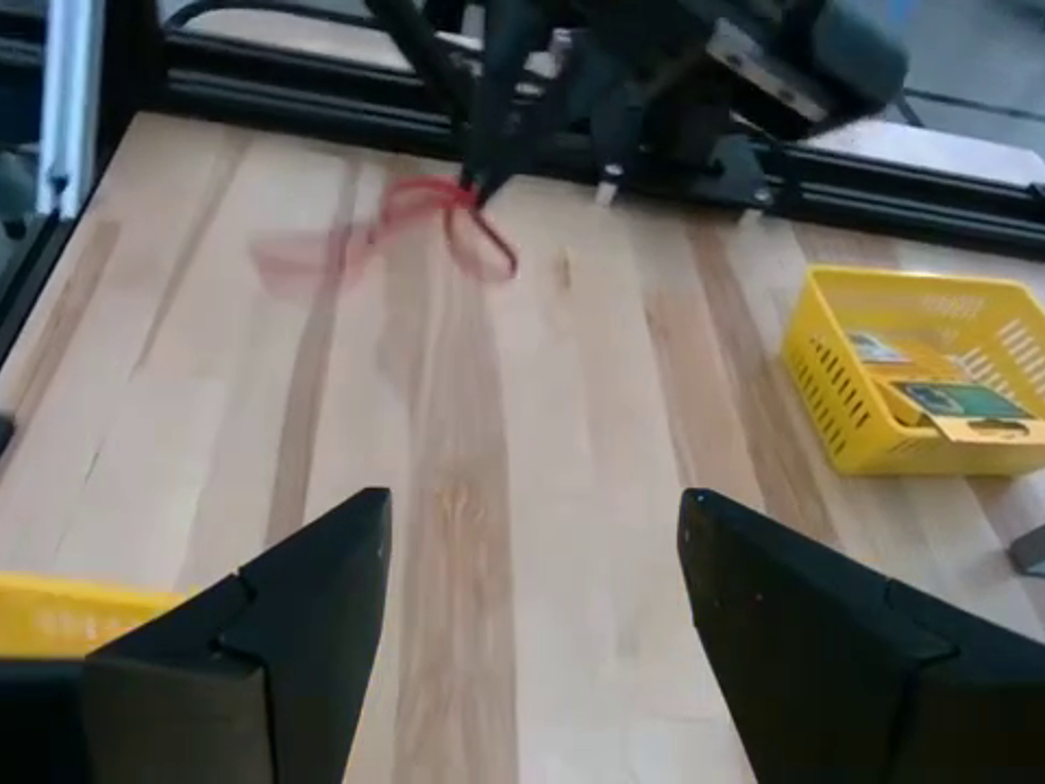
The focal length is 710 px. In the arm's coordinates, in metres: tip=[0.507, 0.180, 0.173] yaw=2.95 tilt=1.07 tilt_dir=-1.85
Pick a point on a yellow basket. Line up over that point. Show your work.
Yellow basket: at (978, 316)
Spot straight below the gripper: (407, 780)
Offset right in the image ≈ 0.326 m
Offset up in the image ≈ 0.255 m
Image right, in the arm's axes = (cos(yaw), sin(yaw)) = (cos(2.95), sin(2.95)) = (-0.982, 0.190)
Image up, in the arm's axes = (-sin(yaw), cos(yaw)) = (-0.190, -0.982)
Move = offset right × image right + offset up × image up = 0.326 × (-0.982, 0.190) + 0.255 × (-0.190, -0.982) = (-0.369, -0.188) m
Goal = tip + move = (0.507, 0.180) + (-0.369, -0.188) = (0.138, -0.008) m
Distance to move = √((-0.369)² + (-0.188)²) = 0.414 m
Lined up before the move (within 0.02 m)? 0.414 ≥ 0.02, so no
